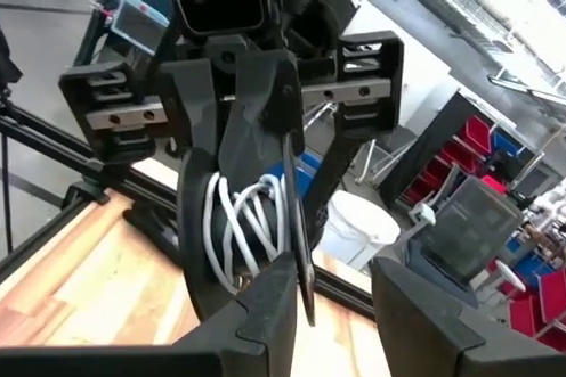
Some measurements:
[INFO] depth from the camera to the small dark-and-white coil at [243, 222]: 0.132 metres
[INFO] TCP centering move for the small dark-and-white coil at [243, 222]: Left: 0.031 metres and up: 0.004 metres
